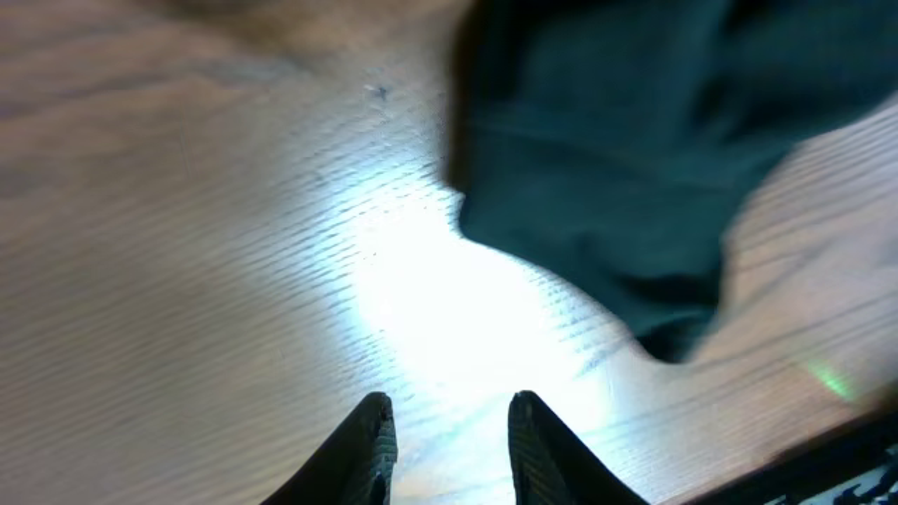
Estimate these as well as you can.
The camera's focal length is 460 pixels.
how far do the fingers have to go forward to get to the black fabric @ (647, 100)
11.4 cm in the pointing direction.
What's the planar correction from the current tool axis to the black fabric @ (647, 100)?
Move 7.7 cm right and 4.8 cm up.
